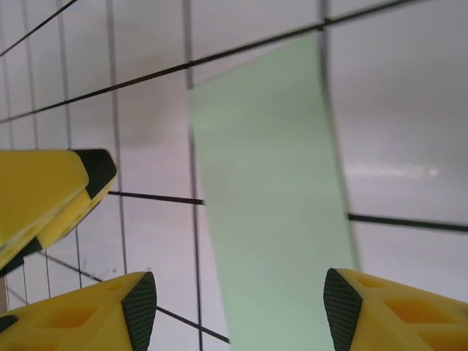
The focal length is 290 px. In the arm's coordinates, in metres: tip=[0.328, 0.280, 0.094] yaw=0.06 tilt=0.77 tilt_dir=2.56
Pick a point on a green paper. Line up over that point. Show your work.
Green paper: pixel (265, 144)
Where the gripper would land: (330, 235)
Gap right in the picture ≈ -0.038 m
Gap up in the picture ≈ 0.052 m
Picture right, in the arm's axes = (cos(yaw), sin(yaw)) = (cos(0.06), sin(0.06)) = (0.998, 0.060)
Picture up, in the arm's axes = (-sin(yaw), cos(yaw)) = (-0.060, 0.998)
Move = gap right × picture right + gap up × picture up = -0.038 × (0.998, 0.060) + 0.052 × (-0.060, 0.998) = (-0.041, 0.050) m
New position = tip + move = (0.328, 0.280) + (-0.041, 0.050) = (0.287, 0.330) m
Distance to move = √((-0.041)² + 0.050²) = 0.065 m
Lined up before moving (within 0.02 m)? 0.065 ≥ 0.02, so no
